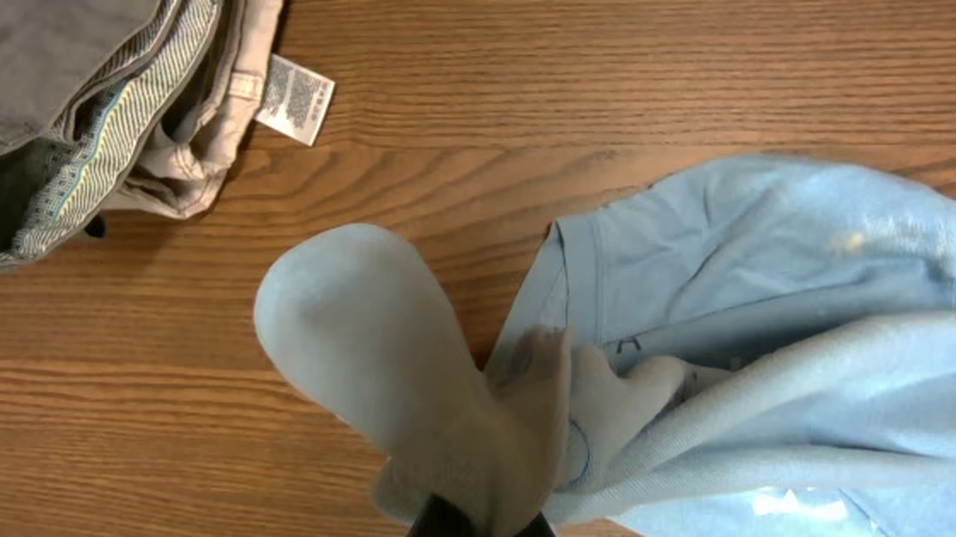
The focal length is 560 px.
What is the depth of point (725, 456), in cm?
26.9
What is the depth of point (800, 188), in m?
0.266
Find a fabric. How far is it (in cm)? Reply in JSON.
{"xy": [788, 295], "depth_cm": 27.1}
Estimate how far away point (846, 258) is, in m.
0.265
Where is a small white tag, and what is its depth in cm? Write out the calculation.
Location: (297, 89)
Edge pixels: (279, 130), (306, 71)
Apparent size = √((306 − 279)² + (130 − 71)²) = 65 px
True size ≈ 3.4 cm
Depth = focal length × true size / apparent size = 560 × 3.4 / 65 = 29.3 cm
